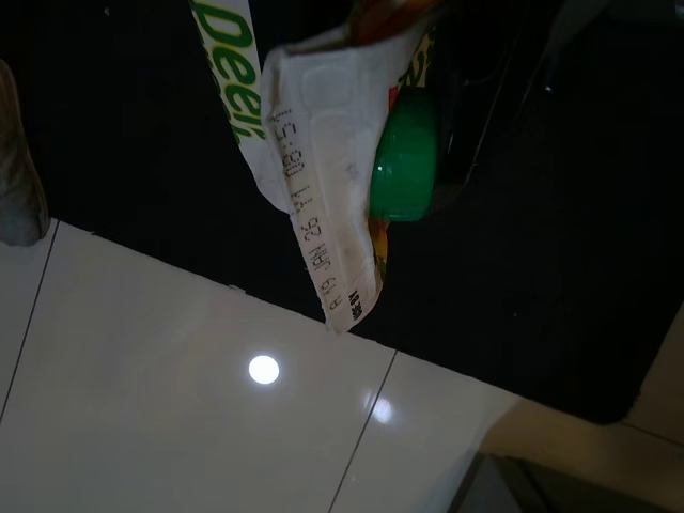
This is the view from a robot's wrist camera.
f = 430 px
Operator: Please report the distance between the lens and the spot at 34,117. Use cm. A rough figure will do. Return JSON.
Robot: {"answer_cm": 63}
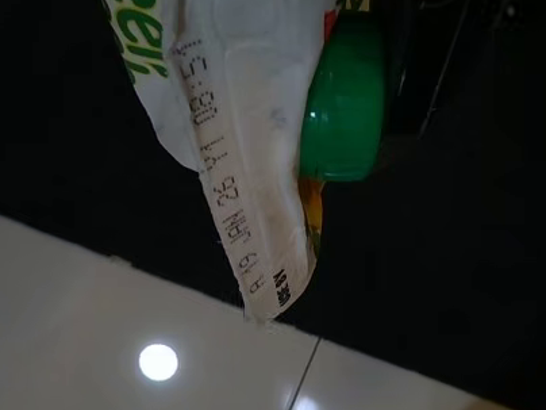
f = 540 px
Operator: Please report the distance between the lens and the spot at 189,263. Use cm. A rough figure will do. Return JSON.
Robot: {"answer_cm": 69}
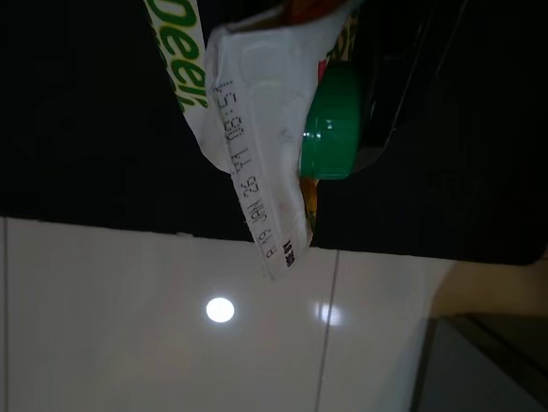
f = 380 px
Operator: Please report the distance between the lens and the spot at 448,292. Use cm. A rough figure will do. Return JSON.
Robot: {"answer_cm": 72}
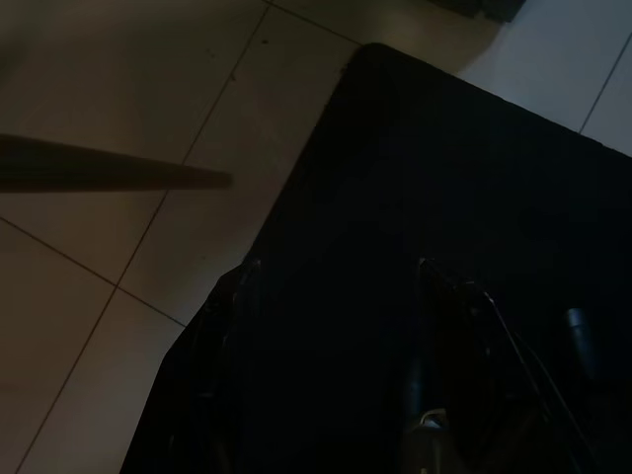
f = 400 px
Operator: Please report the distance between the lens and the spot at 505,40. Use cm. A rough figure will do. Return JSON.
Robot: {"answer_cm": 67}
